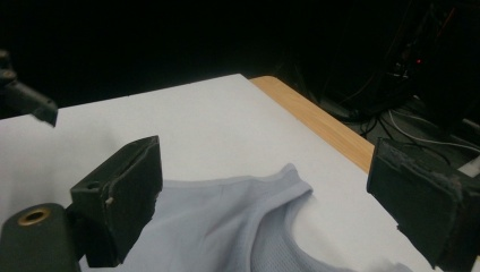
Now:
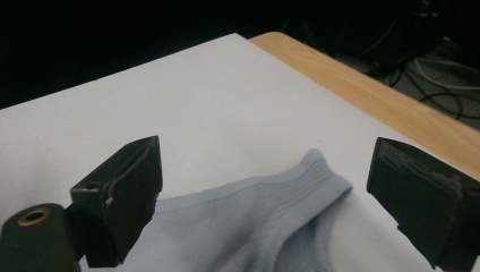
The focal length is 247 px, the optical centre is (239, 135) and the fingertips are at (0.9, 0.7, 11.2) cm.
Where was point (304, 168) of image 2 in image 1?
[282, 174]
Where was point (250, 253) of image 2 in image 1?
[243, 220]
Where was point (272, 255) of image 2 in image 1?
[257, 221]
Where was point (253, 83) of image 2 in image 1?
[250, 114]
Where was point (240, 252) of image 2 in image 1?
[237, 218]
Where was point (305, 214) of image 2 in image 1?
[281, 200]
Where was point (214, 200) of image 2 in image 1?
[222, 185]
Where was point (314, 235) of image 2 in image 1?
[285, 216]
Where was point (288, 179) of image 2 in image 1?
[271, 180]
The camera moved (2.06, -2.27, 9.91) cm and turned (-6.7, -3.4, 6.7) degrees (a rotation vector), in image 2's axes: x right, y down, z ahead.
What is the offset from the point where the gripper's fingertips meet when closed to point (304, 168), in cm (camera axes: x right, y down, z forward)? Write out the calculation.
Same point in image 1: (282, 174)
Lens distortion: small
With the camera's turn undone = (282, 174) rotated by (6.7, 3.4, -6.7) degrees = (299, 139)
Parallax in y = 139 - 168 = -29 px
Pixels from centre = 139 - 135 = 4 px
Depth = (focal length * move down - pixels from centre * move ahead) / parallax = (247 * (-2.27) - 4 * 9.91) / (-29) = (-560.69 - 39.64) / (-29) = -600.33 / (-29) = 20.7 cm
Right of the camera = (x - centre x) * depth / focal length = (304 - 239) * 20.7 / 247 = 5.4 cm
Down from the camera = (y - centre y) * depth / focal length = (168 - 135) * 20.7 / 247 = 2.8 cm
From the fingertips = (right, down, depth) - fingertips = (5.4, 2.8, 20.7) - (0.9, 0.7, 11.2) = (4.5, 2.1, 9.5) cm
Between the fingers? no
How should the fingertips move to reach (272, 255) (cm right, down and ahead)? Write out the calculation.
Same point in image 1: (257, 221)
Lens distortion: small
With the camera's turn undone = (257, 221) rotated by (6.7, 3.4, -6.7) degrees = (279, 187)
Parallax in y = 187 - 255 = -68 px
Pixels from centre = 187 - 135 = 52 px
Depth = (focal length * move down - pixels from centre * move ahead) / parallax = (247 * (-2.27) - 52 * 9.91) / (-68) = (-560.69 - 515.32) / (-68) = -1076.01 / (-68) = 15.8 cm
Right of the camera = (x - centre x) * depth / focal length = (272 - 239) * 15.8 / 247 = 2.1 cm
Down from the camera = (y - centre y) * depth / focal length = (255 - 135) * 15.8 / 247 = 7.7 cm
From the fingertips = (right, down, depth) - fingertips = (2.1, 7.7, 15.8) - (0.9, 0.7, 11.2) = (1.2, 7.0, 4.6) cm
Between the fingers? no
